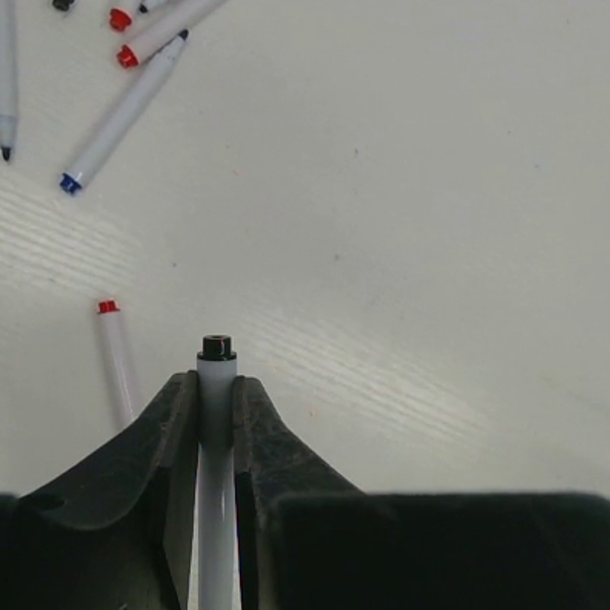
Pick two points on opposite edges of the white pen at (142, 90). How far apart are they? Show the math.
True size ≈ 8.6 cm
Endpoints: (66, 190), (187, 34)
Apparent size = √((187 − 66)² + (190 − 34)²) = 197 px
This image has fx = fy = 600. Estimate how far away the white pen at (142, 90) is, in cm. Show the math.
Distance from the camera = focal length × true size ÷ apparent size = 600 × 8.6 ÷ 197 = 26.2 cm
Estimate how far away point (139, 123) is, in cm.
25.8
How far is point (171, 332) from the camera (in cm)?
26.5
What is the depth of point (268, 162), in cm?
27.4
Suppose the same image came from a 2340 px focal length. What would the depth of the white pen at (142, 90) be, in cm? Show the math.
Distance from the camera = focal length × true size ÷ apparent size = 2340 × 8.6 ÷ 197 = 102.2 cm
